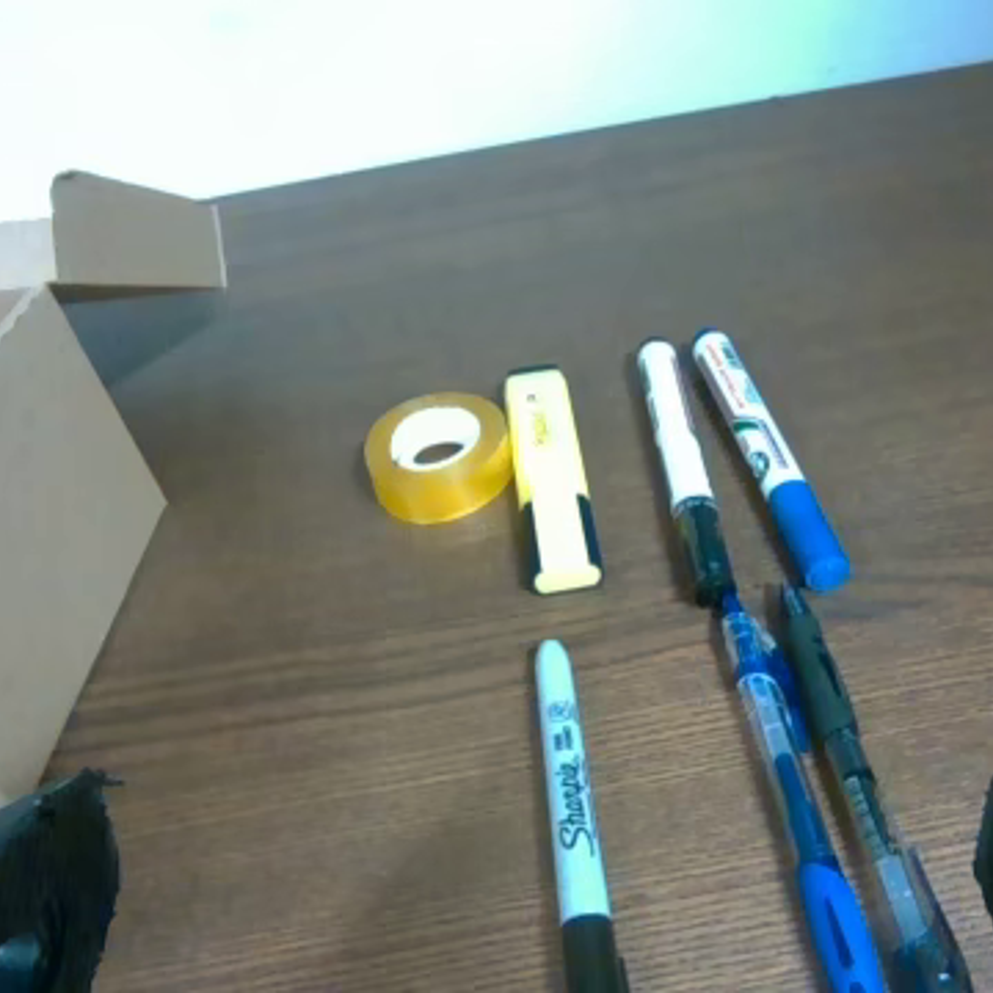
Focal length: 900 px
[request] Is it a move to the right to line the TCP up with the tape roll? Write 1 for yes and 0 for no.
[reply] 0
[request] Is the gripper's aim off the Sharpie pen at 583,900 by no more than 50 millimetres? Write 1 for yes and 0 for no.
[reply] 0
[request] Which horizontal and vertical shift centers the end effector on the blue pen at 828,897? Use mm.
[reply] Just 65 millimetres right and 105 millimetres down.
[request] Is 300 millimetres more than the distance from the fingertips to the dark pen at 922,953? Write 1 for yes and 0 for no.
[reply] 1
